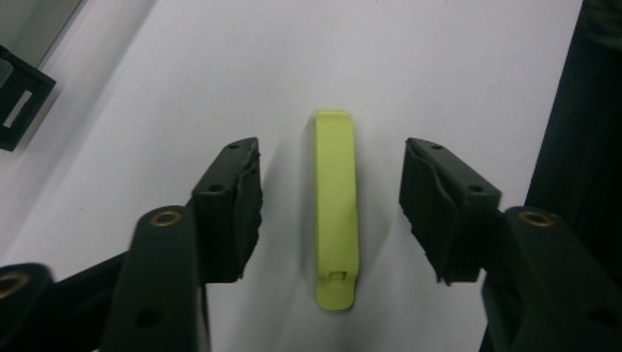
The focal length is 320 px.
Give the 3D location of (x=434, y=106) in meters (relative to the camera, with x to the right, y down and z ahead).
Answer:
(0.048, -0.027, 0.124)

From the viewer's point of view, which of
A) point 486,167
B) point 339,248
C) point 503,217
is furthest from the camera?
point 486,167

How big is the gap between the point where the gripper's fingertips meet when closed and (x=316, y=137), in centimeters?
0.9

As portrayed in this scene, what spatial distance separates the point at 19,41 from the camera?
0.10m

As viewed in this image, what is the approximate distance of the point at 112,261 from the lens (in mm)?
68

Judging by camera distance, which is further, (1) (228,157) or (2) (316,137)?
(2) (316,137)

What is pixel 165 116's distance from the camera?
113 millimetres

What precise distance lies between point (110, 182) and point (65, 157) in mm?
18

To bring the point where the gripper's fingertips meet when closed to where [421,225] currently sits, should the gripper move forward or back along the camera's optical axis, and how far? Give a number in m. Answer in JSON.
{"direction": "back", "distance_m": 0.019}

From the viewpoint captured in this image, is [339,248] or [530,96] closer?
[339,248]

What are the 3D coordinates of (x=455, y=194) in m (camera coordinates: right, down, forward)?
(0.034, 0.004, 0.075)

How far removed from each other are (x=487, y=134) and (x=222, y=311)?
11.7cm

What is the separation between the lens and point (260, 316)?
0.10m

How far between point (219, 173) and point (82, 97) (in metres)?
0.07

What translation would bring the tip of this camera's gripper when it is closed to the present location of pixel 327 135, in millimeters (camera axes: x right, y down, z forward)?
(1, -9, 1)

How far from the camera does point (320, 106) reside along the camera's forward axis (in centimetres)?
11.9

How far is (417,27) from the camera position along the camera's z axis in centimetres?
12.9

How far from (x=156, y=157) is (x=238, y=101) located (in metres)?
0.04

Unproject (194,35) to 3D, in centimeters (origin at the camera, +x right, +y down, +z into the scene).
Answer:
(-4.4, -5.2, 11.8)

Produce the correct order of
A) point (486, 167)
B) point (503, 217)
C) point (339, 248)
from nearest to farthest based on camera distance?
point (503, 217) → point (339, 248) → point (486, 167)

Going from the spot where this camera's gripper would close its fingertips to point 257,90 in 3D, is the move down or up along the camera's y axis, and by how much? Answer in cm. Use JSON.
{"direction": "up", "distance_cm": 2.7}

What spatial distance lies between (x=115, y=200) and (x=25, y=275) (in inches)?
2.00

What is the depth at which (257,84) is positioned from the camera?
0.12 metres

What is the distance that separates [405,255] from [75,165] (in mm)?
118

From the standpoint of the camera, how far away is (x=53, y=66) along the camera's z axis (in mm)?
111

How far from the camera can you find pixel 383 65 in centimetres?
12.4
